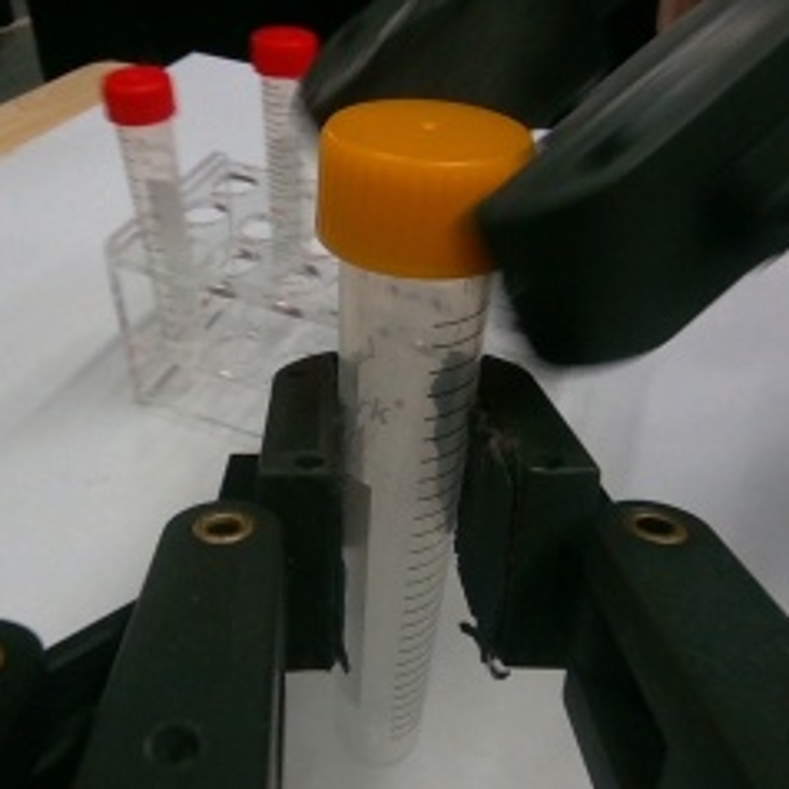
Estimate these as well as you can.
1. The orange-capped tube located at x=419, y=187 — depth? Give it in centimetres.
6.1 cm
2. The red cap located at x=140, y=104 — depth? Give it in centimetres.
20.6 cm
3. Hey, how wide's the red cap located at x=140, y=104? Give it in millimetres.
19 mm
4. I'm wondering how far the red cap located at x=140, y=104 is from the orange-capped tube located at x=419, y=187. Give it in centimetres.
17.1 cm
